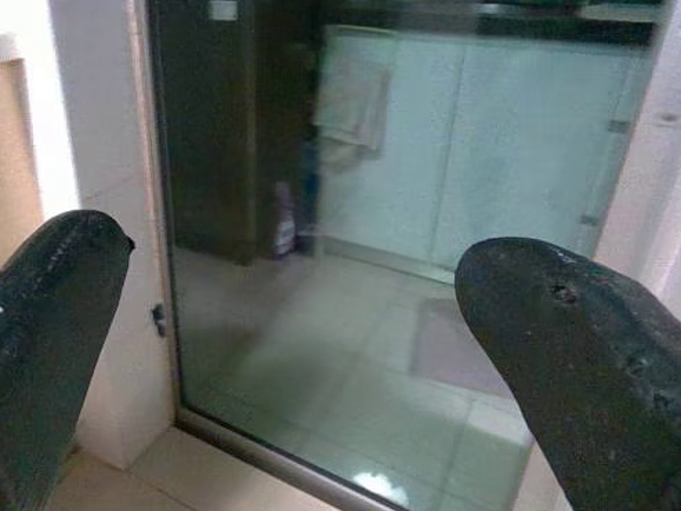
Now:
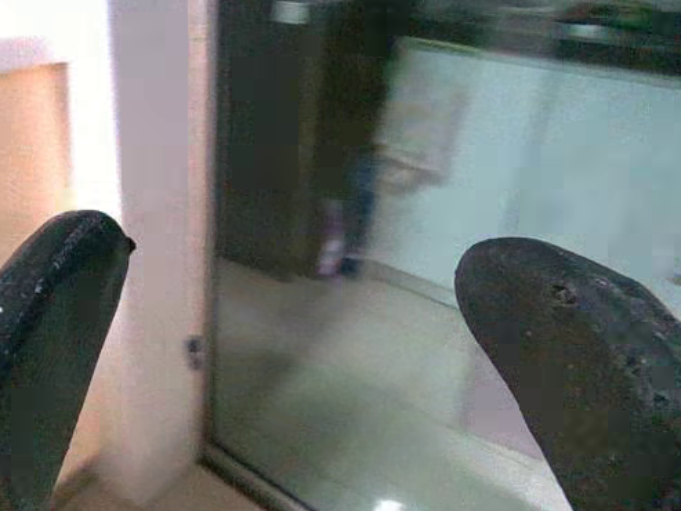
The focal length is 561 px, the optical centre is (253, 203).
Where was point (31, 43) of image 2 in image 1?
out of view
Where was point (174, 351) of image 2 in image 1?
[140, 323]
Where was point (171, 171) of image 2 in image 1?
[122, 156]
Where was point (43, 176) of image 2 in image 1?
[4, 164]
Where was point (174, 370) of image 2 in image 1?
[142, 342]
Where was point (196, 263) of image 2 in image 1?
[154, 240]
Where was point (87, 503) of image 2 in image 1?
[71, 473]
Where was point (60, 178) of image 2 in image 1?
[19, 166]
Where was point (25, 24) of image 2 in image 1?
out of view
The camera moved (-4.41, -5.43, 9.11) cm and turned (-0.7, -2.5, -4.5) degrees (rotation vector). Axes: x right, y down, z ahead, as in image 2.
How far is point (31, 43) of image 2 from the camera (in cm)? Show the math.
Match in image 1: out of view, so can't triangulate
Depth ≈ 60.9 cm
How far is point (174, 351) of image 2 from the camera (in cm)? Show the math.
Match in image 1: (140, 323)
Lens distortion: small
Corrected for the turn = (140, 323) rotated by (0.7, 2.5, 4.5) degrees = (157, 307)
Disparity in y = 307 - 351 = -44 px
Pixels from centre = 307 - 203 = 104 px
Depth = (focal length · move down - pixels from centre · move ahead) / disparity = (561 · (-5.43) - 104 · 9.11) / (-44) = (-3046.23 - 947.44) / (-44) = -3993.67 / (-44) = 90.8 cm
